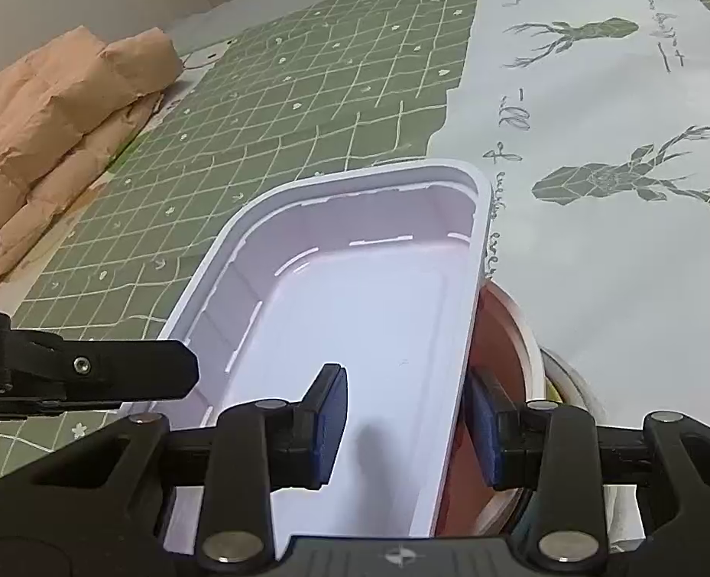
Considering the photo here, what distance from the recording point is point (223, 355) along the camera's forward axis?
200 mm

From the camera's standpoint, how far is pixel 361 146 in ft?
1.823

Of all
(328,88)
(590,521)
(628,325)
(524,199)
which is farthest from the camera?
(328,88)

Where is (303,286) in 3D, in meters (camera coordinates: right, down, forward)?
(-0.019, -0.001, 0.216)

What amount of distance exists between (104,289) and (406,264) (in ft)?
1.555

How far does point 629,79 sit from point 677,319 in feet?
0.928

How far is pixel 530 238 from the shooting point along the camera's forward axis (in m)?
0.386

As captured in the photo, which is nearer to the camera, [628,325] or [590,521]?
[590,521]

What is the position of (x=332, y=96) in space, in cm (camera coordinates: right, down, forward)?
(-3.1, -23.7, 68.4)

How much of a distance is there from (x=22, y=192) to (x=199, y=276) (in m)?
0.740

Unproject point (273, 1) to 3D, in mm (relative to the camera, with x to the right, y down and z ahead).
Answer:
(-207, -683, 1240)

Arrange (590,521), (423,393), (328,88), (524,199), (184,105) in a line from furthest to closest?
(184,105)
(328,88)
(524,199)
(423,393)
(590,521)

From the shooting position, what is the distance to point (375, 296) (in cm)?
19.6

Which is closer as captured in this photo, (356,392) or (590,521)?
(590,521)

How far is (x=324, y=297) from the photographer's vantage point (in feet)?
0.681

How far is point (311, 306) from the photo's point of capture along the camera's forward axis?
208 millimetres

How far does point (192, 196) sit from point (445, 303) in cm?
51.8

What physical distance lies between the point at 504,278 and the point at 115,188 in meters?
0.615

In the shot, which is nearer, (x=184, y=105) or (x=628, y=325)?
(x=628, y=325)

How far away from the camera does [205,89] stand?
36.96 inches

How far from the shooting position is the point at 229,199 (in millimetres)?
597

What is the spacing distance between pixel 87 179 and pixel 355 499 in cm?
83.7

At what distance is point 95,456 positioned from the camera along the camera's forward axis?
0.078 meters
